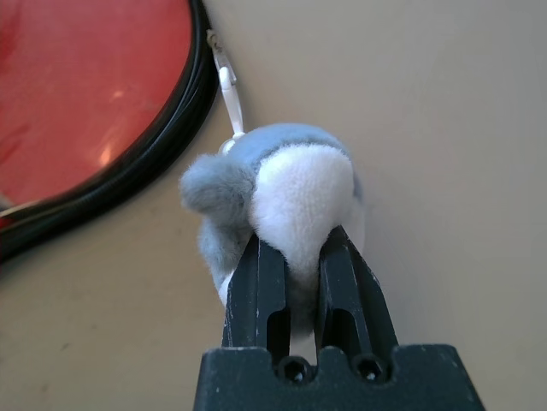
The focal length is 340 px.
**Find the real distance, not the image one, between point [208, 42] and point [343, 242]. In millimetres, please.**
~148 millimeters

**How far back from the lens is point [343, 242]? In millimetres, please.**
~103 millimeters

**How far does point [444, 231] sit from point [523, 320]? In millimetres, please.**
~69 millimeters

